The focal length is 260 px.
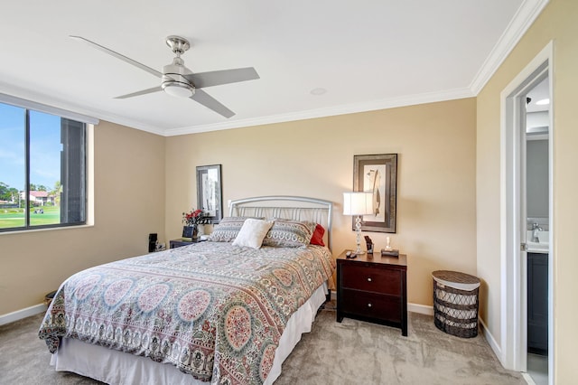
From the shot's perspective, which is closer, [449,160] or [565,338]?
[565,338]

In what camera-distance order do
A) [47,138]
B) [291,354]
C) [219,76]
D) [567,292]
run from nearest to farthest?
[567,292]
[219,76]
[291,354]
[47,138]

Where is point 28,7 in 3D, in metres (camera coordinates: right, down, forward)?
(-1.67, -1.18, 1.65)

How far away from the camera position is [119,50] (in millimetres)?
2146

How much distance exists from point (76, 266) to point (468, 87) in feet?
17.8

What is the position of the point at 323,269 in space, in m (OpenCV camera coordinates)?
(0.40, 0.89, 2.96)

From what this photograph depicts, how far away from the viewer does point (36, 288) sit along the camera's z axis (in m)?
3.15

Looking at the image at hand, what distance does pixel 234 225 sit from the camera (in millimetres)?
3490

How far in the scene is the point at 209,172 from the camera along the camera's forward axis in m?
4.44

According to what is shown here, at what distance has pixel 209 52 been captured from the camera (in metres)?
2.16

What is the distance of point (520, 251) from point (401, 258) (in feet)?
3.49

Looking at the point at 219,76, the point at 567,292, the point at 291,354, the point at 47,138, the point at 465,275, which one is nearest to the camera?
the point at 567,292

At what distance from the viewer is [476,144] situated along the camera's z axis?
2.88 meters

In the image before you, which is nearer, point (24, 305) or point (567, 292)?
point (567, 292)

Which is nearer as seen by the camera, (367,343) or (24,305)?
(367,343)

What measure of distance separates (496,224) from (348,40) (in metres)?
2.07

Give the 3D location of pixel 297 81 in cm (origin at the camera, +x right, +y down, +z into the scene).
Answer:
(9, -119, 276)

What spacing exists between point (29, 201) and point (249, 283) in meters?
3.26

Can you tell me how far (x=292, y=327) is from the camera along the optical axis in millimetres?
2184

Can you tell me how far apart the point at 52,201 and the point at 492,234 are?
5137 millimetres

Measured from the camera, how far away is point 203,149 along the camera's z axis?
178 inches

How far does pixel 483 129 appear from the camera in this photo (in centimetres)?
266

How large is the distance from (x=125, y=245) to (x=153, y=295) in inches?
117
